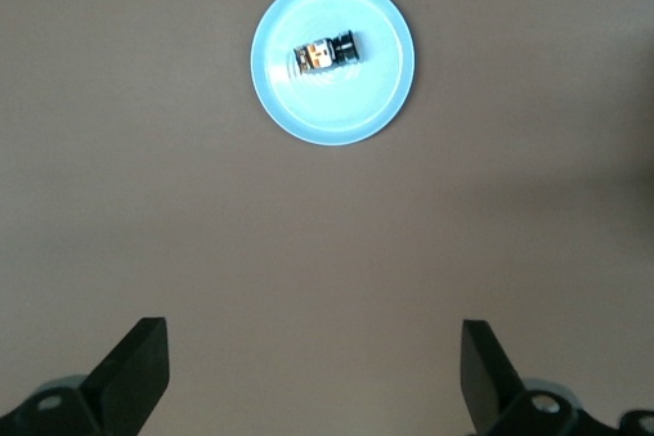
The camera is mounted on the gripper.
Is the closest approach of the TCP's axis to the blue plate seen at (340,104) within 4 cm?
Nope.
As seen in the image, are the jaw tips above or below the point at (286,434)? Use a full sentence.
The jaw tips appear above the point at (286,434) in the image.
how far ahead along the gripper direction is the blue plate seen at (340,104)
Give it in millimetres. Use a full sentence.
The approach depth from the fingertips to the blue plate seen at (340,104) is about 419 mm.
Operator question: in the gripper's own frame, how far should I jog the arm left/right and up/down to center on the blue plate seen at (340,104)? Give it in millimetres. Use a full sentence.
The sideways and vertical offset from the gripper's axis to the blue plate seen at (340,104) is 3 mm right and 88 mm up.
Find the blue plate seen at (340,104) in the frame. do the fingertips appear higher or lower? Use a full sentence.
In the frame, the fingertips appear lower than the blue plate seen at (340,104).
